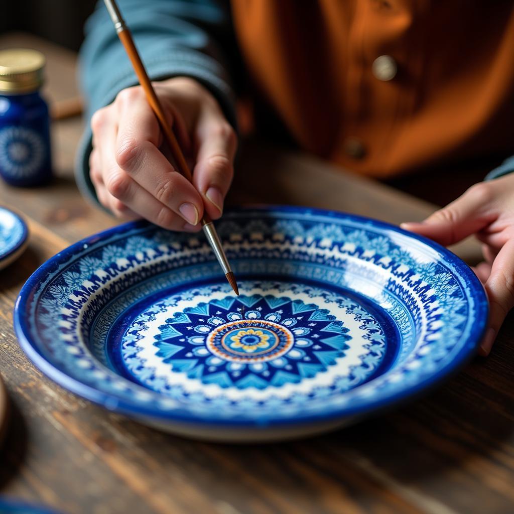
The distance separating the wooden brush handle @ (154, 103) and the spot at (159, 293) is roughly 12.2 centimeters.
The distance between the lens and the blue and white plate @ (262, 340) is 48.8 centimeters.
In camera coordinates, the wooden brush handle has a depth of 56.4 centimeters.
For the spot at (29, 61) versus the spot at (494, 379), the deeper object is the spot at (29, 61).
